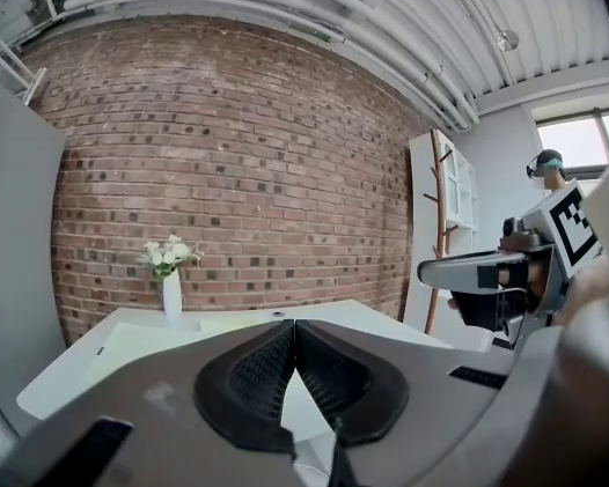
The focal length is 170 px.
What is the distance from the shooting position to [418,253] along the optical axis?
1158mm

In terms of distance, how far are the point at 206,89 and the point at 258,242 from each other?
2.668 ft

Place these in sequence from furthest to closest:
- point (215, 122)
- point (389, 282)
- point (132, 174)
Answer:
point (389, 282) > point (215, 122) > point (132, 174)

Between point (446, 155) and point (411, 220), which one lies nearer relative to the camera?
point (446, 155)

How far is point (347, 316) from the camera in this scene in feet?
2.572

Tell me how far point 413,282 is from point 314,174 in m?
1.043

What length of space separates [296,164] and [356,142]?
0.471m

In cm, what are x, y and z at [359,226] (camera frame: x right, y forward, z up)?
(33.5, 104.4, 10.4)

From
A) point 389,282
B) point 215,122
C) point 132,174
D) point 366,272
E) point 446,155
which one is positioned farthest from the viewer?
point 389,282

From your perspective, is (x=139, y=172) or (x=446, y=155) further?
(x=446, y=155)

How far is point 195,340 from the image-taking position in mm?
464

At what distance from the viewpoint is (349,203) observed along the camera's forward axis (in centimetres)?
99.9

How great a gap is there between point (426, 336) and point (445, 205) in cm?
84.7

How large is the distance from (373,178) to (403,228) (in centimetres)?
46.1

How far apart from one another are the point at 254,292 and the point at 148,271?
1.564 ft

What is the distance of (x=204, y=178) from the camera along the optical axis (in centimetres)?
65.3

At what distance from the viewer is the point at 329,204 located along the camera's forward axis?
93.9cm

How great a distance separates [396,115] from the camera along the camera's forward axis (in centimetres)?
120.5

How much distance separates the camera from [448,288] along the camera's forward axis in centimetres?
13.8

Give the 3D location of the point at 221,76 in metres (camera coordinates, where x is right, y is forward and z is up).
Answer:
(-0.409, 0.619, 0.858)

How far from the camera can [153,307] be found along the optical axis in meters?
0.582

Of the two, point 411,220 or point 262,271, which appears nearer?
point 262,271

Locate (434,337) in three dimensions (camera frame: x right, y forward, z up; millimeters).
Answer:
(890, 981, -640)
